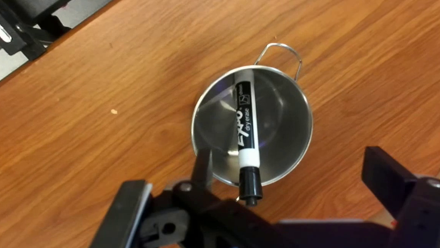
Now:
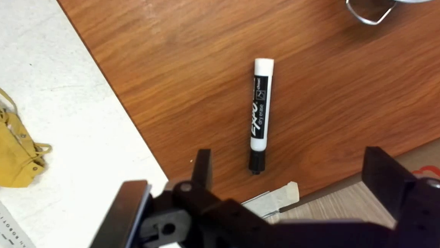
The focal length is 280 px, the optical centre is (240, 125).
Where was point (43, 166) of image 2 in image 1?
out of view
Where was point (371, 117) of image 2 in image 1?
hidden
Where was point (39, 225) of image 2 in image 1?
out of view
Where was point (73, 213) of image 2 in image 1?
out of view
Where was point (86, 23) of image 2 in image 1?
out of view
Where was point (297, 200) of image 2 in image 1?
out of view
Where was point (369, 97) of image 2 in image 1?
hidden
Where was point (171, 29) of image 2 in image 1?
[50, 208]
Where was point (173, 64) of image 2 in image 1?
[60, 238]
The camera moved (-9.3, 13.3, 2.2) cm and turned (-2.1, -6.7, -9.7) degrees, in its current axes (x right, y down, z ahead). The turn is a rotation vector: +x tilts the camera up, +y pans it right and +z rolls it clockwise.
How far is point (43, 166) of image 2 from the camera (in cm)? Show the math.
Match in image 1: out of view, so can't triangulate
Depth by eye: about 107.9 cm
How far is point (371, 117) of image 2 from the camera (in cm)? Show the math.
Match in image 1: hidden, so can't triangulate
Depth by eye: about 29.2 cm
